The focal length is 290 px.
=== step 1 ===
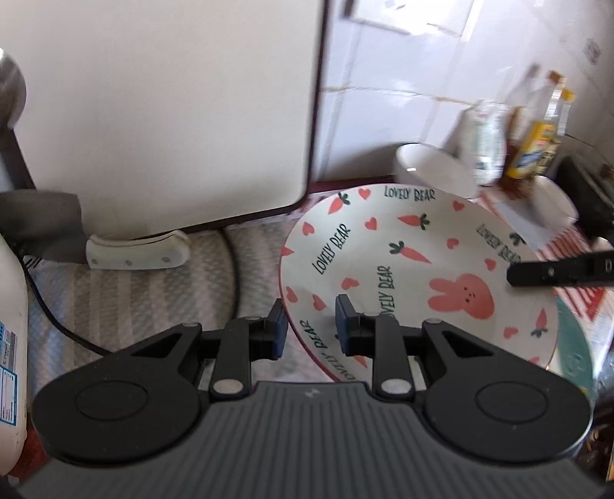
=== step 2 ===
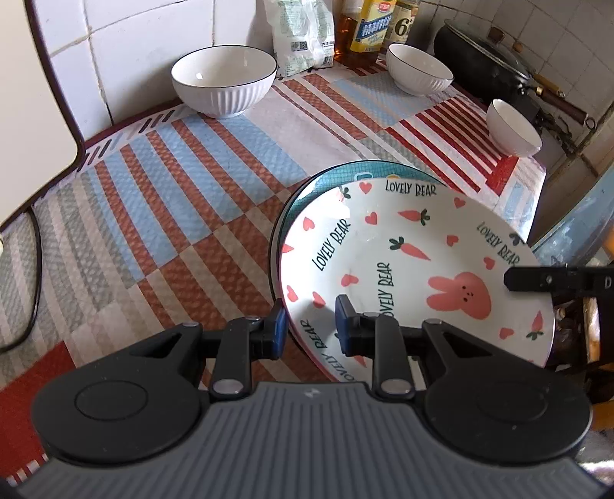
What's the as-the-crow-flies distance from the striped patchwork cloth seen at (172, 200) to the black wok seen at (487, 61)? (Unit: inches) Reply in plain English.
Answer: In the real scene, the striped patchwork cloth seen at (172, 200) and the black wok seen at (487, 61) are separated by 24.7 inches, point to point.
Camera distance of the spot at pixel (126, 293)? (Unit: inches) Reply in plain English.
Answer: By my estimate, the spot at pixel (126, 293) is 7.5 inches from the camera.
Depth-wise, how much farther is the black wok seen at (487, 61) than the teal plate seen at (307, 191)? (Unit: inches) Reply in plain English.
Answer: Taking the teal plate seen at (307, 191) as the reference, the black wok seen at (487, 61) is farther away by 8.9 inches.
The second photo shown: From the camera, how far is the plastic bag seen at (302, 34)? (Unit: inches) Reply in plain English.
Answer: Looking through the camera, the plastic bag seen at (302, 34) is about 12.7 inches away.
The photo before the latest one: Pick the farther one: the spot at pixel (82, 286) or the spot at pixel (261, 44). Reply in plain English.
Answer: Comparing the spot at pixel (261, 44) and the spot at pixel (82, 286), the more distant object is the spot at pixel (82, 286).
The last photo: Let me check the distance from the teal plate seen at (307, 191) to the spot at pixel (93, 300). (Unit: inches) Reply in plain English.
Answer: distance from the teal plate seen at (307, 191) to the spot at pixel (93, 300) is roughly 7.7 inches
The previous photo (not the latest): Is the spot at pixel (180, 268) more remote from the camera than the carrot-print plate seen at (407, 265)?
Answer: Yes
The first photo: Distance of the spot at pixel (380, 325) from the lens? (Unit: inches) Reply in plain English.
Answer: By my estimate, the spot at pixel (380, 325) is 3.8 inches from the camera.
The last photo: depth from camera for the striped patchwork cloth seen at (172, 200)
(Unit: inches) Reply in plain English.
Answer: The z-distance from the camera to the striped patchwork cloth seen at (172, 200) is 9.4 inches.
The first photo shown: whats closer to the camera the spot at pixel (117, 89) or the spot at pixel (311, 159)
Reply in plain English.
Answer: Between the spot at pixel (117, 89) and the spot at pixel (311, 159), the one more in the foreground is the spot at pixel (117, 89).
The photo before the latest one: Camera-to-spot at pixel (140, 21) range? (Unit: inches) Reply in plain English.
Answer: The camera is separated from the spot at pixel (140, 21) by 4.9 inches.
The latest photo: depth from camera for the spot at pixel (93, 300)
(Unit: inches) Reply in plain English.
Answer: Relative to the camera, the spot at pixel (93, 300) sits at a depth of 7.1 inches.
